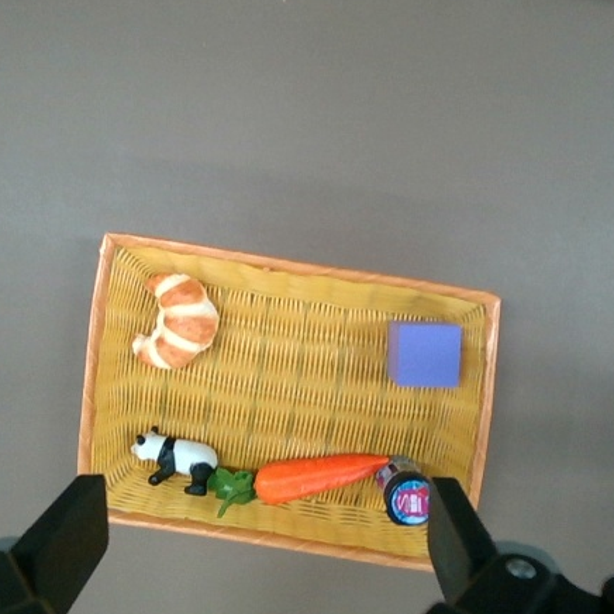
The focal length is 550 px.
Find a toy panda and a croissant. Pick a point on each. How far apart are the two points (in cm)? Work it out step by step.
Toy panda: pixel (186, 458), depth: about 56.3 cm
Croissant: pixel (186, 328), depth: about 53.9 cm
Gap in the image plane: about 13.5 cm
Depth gap = 56.3 - 53.9 = 2.4 cm
Straight-line distance = sqrt(gap in the image plane^2 + depth gap^2) = sqrt(13.5^2 + 2.4^2) = 13.7 cm
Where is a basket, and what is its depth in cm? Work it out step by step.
Position in the image: (292, 382)
Edges: (86, 373), (486, 435)
Size in pixels = sqrt((486 - 86)^2 + (435 - 373)^2) = 405 px
Physical size: about 39.6 cm
Distance = focal length * physical size / size in pixels = 550 * 39.6 / 405 = 53.8 cm
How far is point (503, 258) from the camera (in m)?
0.59
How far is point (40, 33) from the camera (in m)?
0.58
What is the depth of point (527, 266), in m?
0.60
